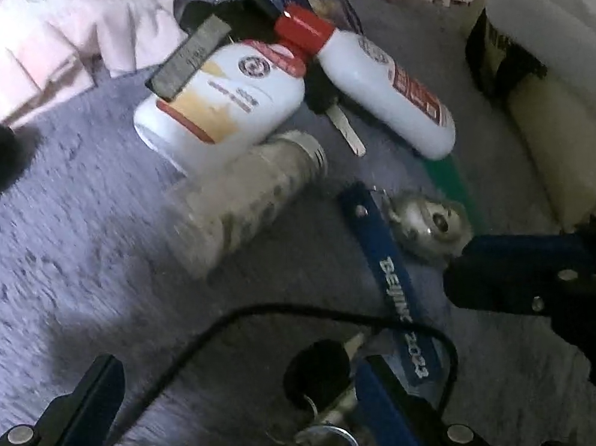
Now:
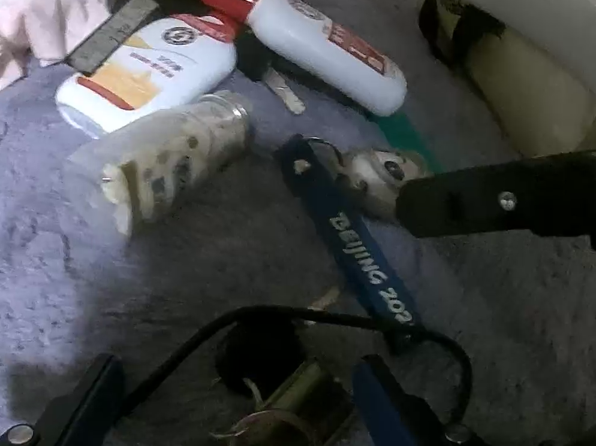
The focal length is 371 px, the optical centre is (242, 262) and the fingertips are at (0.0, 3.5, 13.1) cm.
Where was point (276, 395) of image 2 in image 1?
[328, 410]
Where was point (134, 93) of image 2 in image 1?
[214, 125]
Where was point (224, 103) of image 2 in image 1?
[300, 149]
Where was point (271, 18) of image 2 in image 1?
[341, 58]
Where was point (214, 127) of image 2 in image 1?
[294, 175]
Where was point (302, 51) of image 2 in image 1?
[367, 94]
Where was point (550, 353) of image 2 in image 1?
[551, 386]
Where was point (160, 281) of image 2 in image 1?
[236, 308]
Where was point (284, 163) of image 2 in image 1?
[345, 205]
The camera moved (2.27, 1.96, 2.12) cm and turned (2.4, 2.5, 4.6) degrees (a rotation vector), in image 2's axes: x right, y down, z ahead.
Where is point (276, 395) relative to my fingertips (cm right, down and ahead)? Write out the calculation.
Same point in image 1: (328, 410)
Lens distortion: too large to triangulate
Depth: about 12.0 cm
Right of the camera: about 1.2 cm
Down from the camera: about 4.5 cm
From the fingertips = (right, down, depth) - fingertips = (1.2, 4.5, 12.0) - (0.0, 3.5, 13.1) = (1.2, 1.0, -1.1) cm
Would the fingertips close on that exact spot? yes
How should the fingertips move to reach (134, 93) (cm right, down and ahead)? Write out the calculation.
Same point in image 1: (214, 125)
Lens distortion: too large to triangulate
Depth: about 14.8 cm
Right of the camera: about -4.8 cm
Down from the camera: about -7.6 cm
From the fingertips = (right, down, depth) - fingertips = (-4.8, -7.6, 14.8) - (0.0, 3.5, 13.1) = (-4.8, -11.1, 1.7) cm
Would the fingertips close on that exact spot? no
